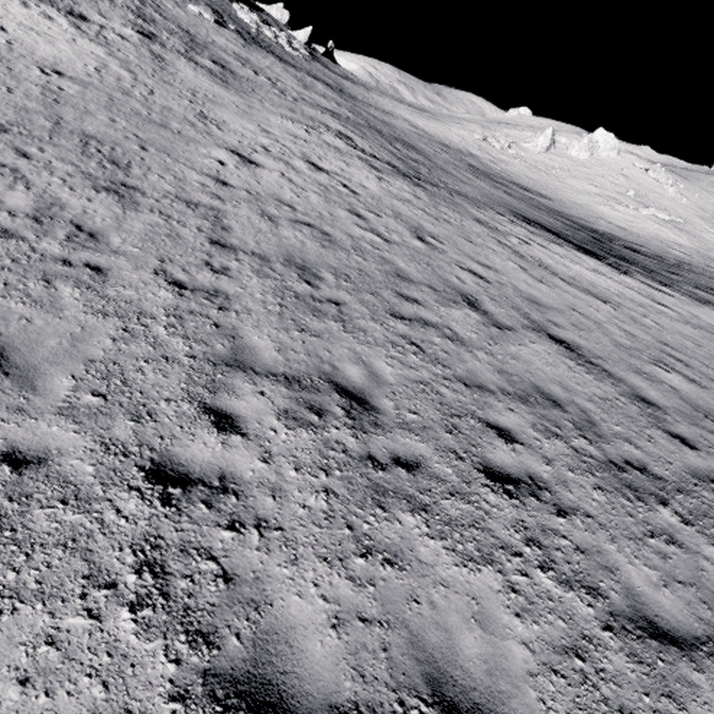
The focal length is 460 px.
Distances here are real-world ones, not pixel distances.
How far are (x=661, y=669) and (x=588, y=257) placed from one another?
19.0 metres

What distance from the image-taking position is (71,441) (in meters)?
4.65

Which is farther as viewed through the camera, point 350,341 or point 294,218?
point 294,218

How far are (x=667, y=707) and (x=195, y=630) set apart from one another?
427 centimetres

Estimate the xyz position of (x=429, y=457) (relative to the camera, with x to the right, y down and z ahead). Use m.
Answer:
(0.96, 1.33, 6.06)

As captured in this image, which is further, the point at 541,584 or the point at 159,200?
the point at 159,200

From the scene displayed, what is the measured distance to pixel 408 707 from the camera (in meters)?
3.51

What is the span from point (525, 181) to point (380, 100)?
18.3 m

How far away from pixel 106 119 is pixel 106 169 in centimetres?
427

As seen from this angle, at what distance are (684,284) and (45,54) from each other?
29622mm

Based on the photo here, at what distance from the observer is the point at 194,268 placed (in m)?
8.47

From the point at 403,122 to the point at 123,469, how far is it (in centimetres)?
4510

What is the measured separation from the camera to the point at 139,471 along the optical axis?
181 inches

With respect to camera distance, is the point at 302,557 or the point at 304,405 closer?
the point at 302,557

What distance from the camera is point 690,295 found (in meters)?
21.1

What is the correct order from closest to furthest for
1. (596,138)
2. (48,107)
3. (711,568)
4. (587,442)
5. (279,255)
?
1. (711,568)
2. (587,442)
3. (279,255)
4. (48,107)
5. (596,138)

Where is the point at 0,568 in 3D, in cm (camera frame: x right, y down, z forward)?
(-279, 166, 350)

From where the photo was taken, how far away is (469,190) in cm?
2456

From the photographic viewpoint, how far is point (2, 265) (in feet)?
22.3

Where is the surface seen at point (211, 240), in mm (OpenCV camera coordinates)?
(-3009, -2388, 9642)

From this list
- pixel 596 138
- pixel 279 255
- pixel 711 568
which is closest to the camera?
pixel 711 568

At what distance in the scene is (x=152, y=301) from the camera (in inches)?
283

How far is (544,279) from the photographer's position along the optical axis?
1498 cm
